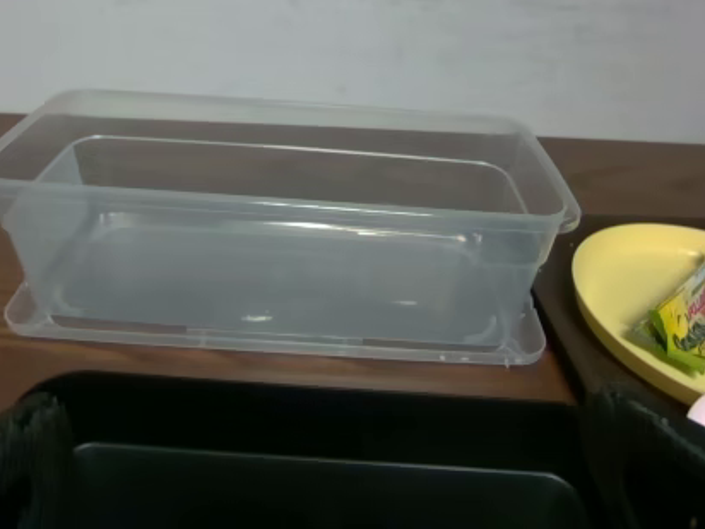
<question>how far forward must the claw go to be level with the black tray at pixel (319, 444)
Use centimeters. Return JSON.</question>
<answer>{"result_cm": 12.1}</answer>
